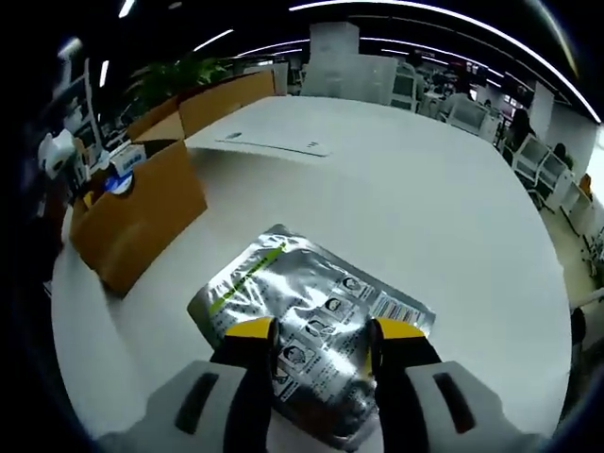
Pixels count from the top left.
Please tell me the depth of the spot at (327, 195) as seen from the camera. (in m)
0.228 meters.
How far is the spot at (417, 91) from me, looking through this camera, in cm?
186.4 centimeters.
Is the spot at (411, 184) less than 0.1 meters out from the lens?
No.
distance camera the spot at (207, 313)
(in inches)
5.0 inches.
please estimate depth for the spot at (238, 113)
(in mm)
615 millimeters.
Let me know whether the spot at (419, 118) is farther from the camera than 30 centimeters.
Yes.
